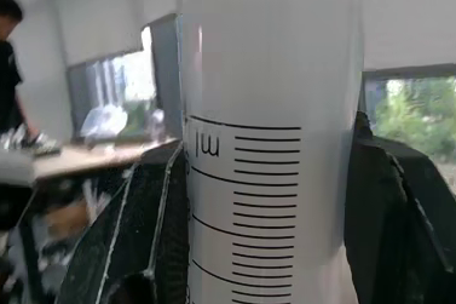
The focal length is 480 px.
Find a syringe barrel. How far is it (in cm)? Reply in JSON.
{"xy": [271, 32], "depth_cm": 7.7}
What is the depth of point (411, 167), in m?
0.07
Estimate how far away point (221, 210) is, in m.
0.08
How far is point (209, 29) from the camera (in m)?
0.08
